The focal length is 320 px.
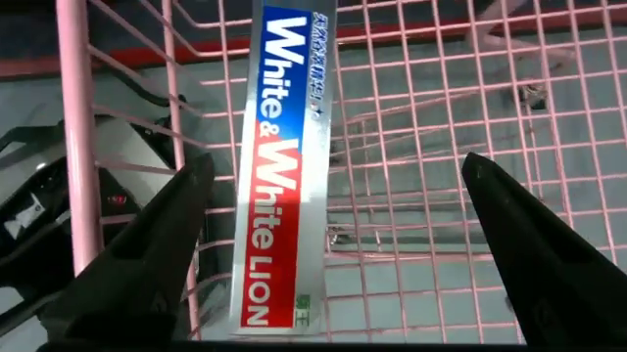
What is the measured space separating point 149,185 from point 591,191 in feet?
3.37

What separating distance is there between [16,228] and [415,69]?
996mm

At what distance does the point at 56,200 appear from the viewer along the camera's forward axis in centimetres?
67.8

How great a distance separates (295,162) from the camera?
177mm

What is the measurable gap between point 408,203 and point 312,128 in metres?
0.67

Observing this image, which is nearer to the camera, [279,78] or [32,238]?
[279,78]

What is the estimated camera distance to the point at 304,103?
18.3 cm

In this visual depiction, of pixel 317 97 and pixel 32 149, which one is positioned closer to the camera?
pixel 317 97

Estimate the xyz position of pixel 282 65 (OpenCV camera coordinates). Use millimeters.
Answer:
(-16, -66, 182)

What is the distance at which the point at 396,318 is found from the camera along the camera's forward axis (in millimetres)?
815

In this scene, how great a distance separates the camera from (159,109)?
85.4 centimetres

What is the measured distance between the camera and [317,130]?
183 mm

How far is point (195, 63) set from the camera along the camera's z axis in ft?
2.86

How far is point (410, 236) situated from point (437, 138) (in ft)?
0.84

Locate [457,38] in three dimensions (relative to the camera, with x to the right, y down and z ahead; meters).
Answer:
(0.366, -0.353, 0.786)

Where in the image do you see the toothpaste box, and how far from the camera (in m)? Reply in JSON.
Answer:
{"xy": [284, 167], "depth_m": 0.175}

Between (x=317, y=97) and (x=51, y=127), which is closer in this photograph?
(x=317, y=97)

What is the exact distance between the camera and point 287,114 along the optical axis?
18.0 centimetres
